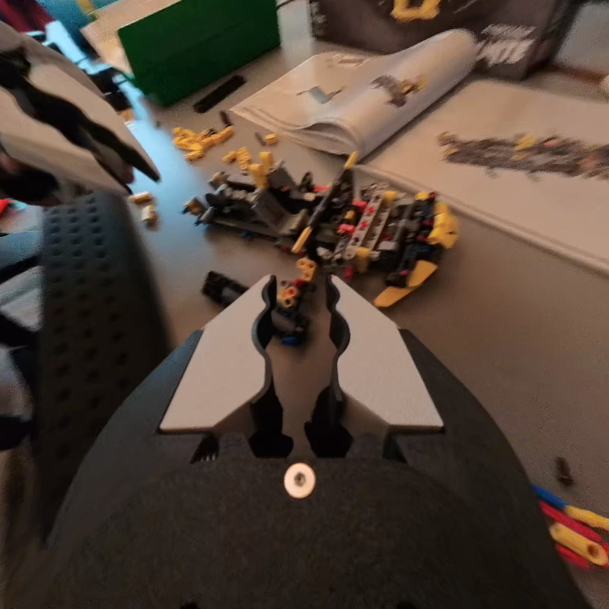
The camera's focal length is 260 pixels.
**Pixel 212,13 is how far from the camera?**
approx. 402 millimeters

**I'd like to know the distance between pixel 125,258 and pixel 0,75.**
approx. 137 millimeters

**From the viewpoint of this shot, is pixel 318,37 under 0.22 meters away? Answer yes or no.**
no

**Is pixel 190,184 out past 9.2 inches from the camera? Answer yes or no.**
yes

